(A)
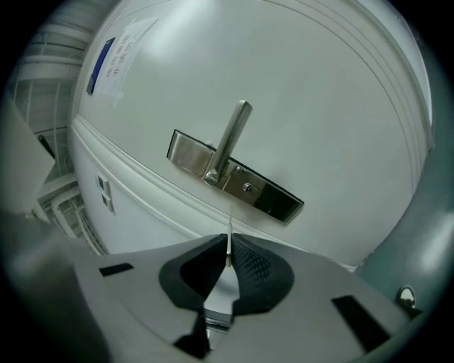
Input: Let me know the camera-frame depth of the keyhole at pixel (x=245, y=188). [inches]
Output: 8.5 inches
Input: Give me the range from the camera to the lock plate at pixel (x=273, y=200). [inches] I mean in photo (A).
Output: 8.6 inches
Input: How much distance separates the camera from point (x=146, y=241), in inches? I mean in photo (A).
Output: 15.5 inches
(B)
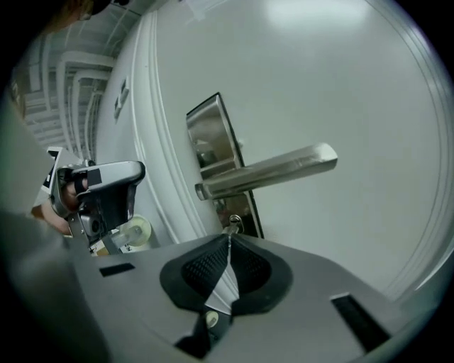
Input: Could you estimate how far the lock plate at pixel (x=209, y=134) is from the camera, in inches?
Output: 5.7 inches
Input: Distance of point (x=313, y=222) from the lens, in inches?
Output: 4.9 inches
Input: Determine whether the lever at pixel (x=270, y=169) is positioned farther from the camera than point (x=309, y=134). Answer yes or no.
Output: no
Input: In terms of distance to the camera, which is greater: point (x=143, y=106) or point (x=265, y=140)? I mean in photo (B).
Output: point (x=143, y=106)
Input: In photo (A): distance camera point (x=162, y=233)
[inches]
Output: 13.1 inches
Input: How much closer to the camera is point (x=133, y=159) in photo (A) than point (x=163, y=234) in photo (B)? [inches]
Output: 3.2 inches
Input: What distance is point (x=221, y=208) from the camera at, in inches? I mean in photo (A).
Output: 10.0 inches
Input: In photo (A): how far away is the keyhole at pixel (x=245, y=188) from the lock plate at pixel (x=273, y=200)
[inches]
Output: 2.6 inches
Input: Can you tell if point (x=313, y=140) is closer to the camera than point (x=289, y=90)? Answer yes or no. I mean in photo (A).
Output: no
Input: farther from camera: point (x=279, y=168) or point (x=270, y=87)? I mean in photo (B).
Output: point (x=270, y=87)
